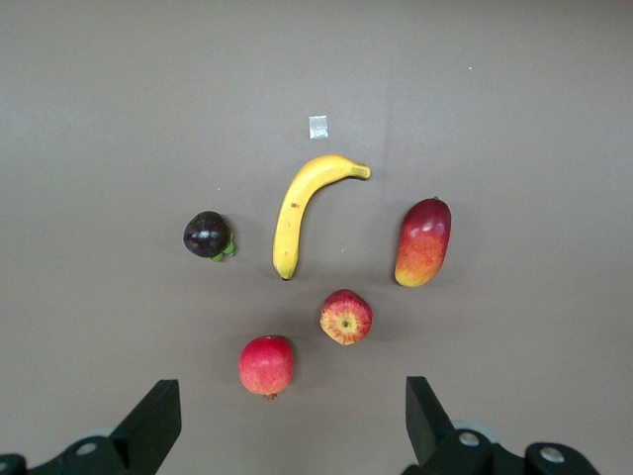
Rotating the picture 90 degrees counterclockwise, which would sit farther left, the apple at (346, 314) or the banana at (323, 170)?
[A] the banana
[B] the apple

[A]

Sideways bump of the apple at (346, 314) with the gripper: trailing edge is right or left, camera view?
[A] right
[B] left

[B]

Treating the picture as a map oriented with south at the top, which is further south: the apple at (346, 314) or the banana at (323, 170)?
[A] the apple
[B] the banana

[B]

